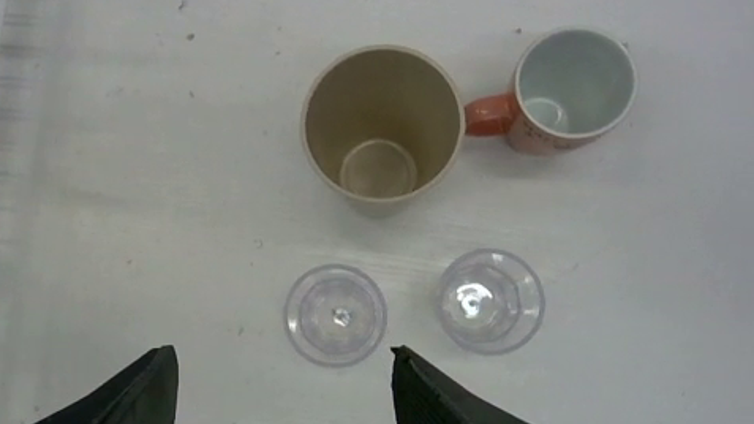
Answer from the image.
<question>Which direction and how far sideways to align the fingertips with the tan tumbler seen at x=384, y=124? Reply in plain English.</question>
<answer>Just about 6.9cm right.</answer>
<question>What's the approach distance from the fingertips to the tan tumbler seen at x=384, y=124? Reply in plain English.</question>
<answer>Roughly 26.7cm.</answer>
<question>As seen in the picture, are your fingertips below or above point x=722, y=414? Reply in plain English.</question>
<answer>In the picture, the fingertips are above point x=722, y=414.</answer>
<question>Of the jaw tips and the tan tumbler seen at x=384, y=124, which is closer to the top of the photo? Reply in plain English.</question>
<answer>The tan tumbler seen at x=384, y=124 is nearer the top of the photo than the jaw tips.</answer>
